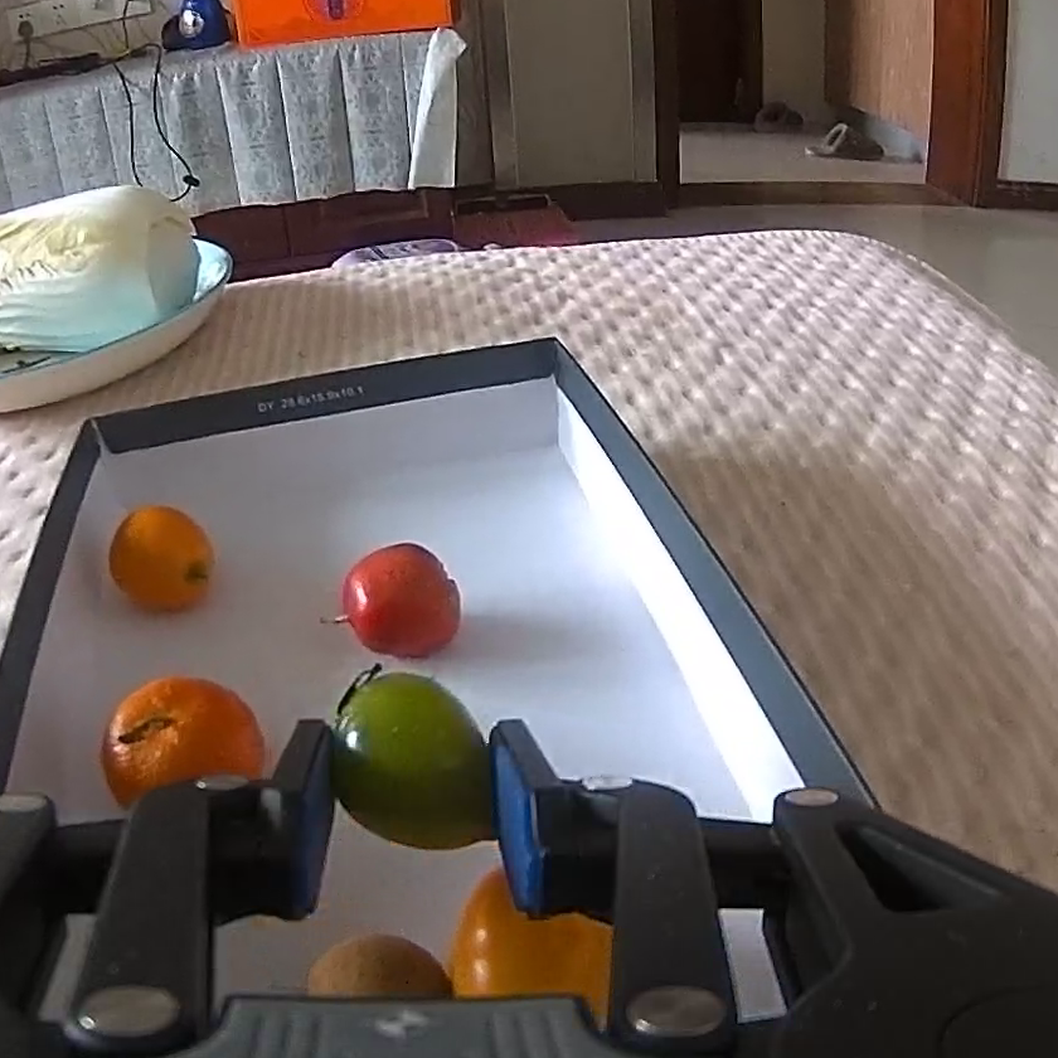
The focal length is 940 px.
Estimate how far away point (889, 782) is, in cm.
20.2
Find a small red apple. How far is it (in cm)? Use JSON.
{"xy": [401, 600], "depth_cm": 24.1}
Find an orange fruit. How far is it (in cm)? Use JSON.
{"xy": [170, 731], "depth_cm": 19.9}
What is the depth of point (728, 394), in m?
0.37
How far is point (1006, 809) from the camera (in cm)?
18.6
